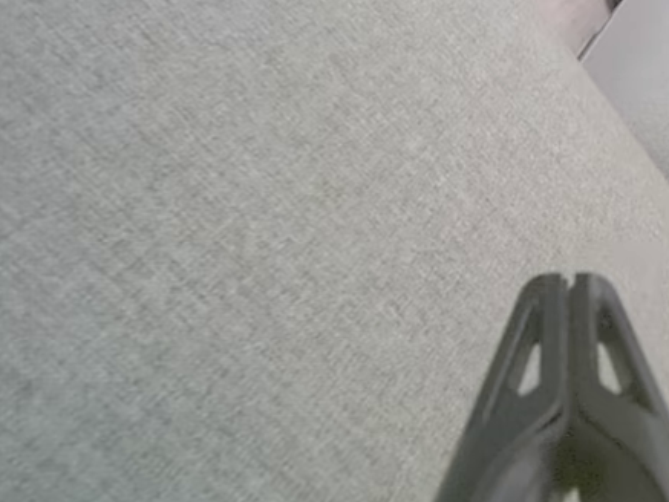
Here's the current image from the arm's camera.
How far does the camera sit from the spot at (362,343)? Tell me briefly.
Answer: About 18.6 centimeters.
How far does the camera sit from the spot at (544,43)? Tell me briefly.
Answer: About 35.5 centimeters.
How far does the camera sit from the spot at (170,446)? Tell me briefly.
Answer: About 15.2 centimeters.
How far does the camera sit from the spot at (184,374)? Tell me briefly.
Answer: About 15.9 centimeters.
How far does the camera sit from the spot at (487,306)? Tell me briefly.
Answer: About 22.0 centimeters.
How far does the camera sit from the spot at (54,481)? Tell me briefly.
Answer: About 14.0 centimeters.
